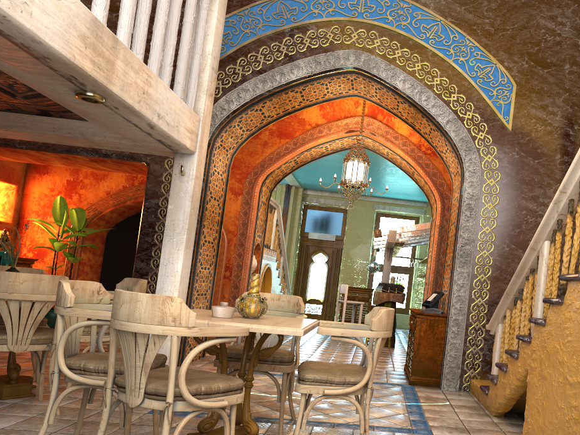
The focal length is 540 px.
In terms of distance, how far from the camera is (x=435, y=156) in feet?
35.2

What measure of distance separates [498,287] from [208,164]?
14.6ft

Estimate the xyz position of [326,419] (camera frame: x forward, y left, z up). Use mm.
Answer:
(5175, -365, -1962)

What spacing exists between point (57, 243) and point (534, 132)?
8.37m

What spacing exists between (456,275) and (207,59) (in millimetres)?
4089

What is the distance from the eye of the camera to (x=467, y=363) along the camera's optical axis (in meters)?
7.10

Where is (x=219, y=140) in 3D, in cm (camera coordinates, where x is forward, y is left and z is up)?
(833, 97, 109)

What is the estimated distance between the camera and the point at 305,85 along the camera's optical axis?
8167 millimetres

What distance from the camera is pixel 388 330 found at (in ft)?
13.0

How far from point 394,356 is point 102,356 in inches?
288

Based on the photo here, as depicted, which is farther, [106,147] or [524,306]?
[106,147]

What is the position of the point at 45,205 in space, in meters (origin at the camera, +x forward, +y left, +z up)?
(11.77, 4.53, 0.19)

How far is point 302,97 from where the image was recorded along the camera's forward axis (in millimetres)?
8596

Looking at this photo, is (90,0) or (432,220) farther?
(432,220)

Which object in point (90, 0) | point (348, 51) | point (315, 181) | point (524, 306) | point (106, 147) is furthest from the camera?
point (315, 181)

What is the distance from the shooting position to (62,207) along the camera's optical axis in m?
11.1

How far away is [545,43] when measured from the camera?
24.6 feet

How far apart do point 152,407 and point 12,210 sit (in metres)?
9.59

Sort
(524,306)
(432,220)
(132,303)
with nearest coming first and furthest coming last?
(132,303) → (524,306) → (432,220)

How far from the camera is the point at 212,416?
407 cm

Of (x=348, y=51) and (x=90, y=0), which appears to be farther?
(x=90, y=0)

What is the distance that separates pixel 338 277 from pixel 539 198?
38.5ft

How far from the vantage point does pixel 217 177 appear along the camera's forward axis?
8.54m
